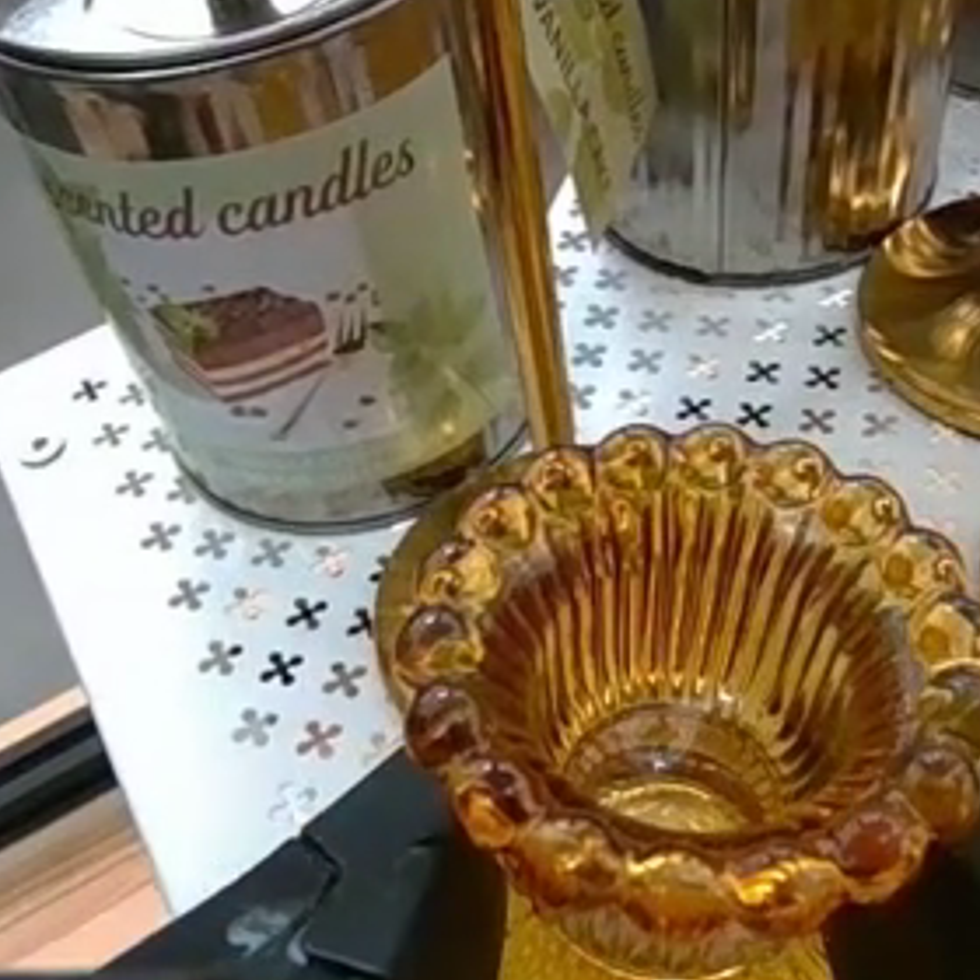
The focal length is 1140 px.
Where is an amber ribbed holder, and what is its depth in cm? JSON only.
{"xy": [698, 638], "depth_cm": 9.1}
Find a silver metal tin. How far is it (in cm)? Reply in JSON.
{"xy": [799, 19], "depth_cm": 18.5}
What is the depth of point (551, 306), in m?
0.14
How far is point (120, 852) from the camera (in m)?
0.35
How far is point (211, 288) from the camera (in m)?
0.16
